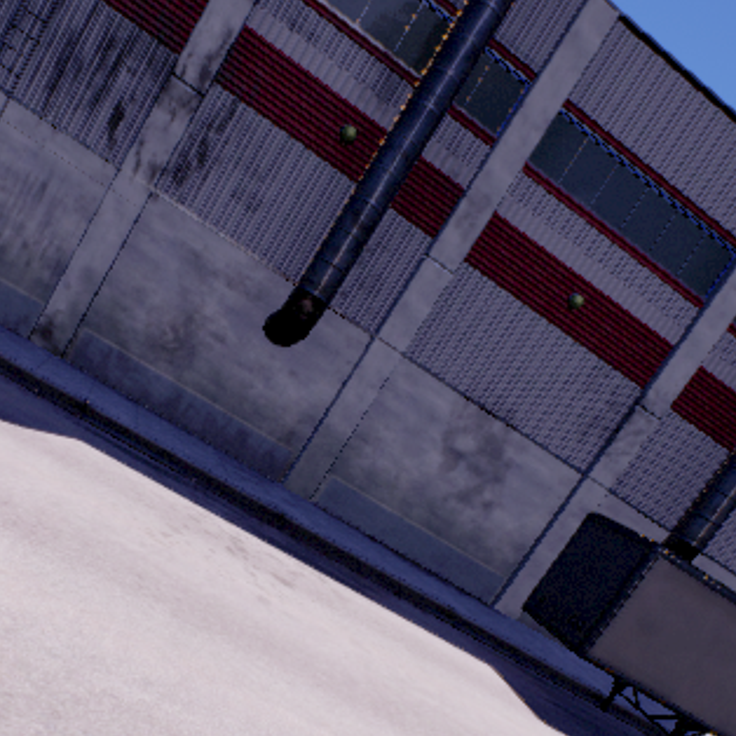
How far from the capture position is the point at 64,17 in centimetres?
1872

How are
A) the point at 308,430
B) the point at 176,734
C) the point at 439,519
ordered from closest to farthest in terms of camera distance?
the point at 176,734 < the point at 308,430 < the point at 439,519

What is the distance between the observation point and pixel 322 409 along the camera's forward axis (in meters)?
21.6

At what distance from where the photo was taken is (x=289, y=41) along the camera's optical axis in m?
20.4

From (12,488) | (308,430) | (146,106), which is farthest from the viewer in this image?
(308,430)

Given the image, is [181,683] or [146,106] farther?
[146,106]

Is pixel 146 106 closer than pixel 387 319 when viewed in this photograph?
Yes

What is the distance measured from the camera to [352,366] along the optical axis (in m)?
21.7

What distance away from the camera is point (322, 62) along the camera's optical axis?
2068 centimetres

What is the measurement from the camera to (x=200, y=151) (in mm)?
19950

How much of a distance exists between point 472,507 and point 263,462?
662 cm

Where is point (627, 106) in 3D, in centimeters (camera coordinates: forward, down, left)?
(2325, -665, -659)

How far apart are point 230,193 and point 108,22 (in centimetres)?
479

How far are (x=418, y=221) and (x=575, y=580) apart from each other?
10.3 m

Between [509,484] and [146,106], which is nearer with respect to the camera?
[146,106]

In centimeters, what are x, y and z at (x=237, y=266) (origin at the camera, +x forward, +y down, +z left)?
(2050, -261, 357)

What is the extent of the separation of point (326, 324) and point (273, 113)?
5457 mm

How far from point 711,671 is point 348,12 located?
1778cm

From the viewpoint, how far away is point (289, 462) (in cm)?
2146

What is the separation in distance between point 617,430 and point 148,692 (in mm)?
20520

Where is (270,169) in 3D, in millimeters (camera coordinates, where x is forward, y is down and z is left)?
(20528, -4968, 2672)

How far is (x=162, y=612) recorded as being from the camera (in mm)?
7714

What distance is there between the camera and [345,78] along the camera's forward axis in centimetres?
2090
